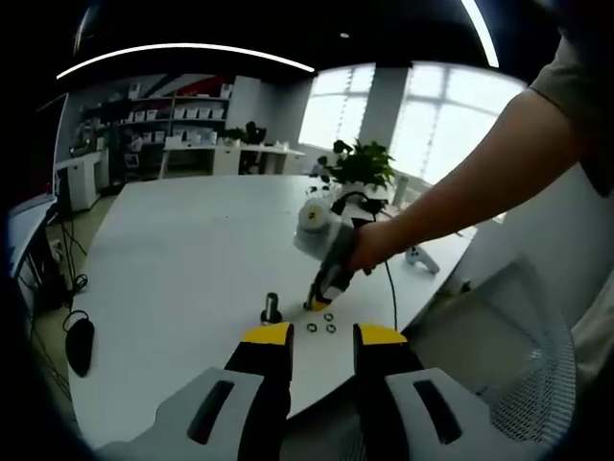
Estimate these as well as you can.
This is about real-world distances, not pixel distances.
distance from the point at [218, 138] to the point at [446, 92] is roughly 3.76 m
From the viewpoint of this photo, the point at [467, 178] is 0.19 m away.
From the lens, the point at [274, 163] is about 3.42 m away.
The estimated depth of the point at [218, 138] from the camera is 2.97 m.
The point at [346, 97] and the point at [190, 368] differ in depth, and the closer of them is the point at [190, 368].
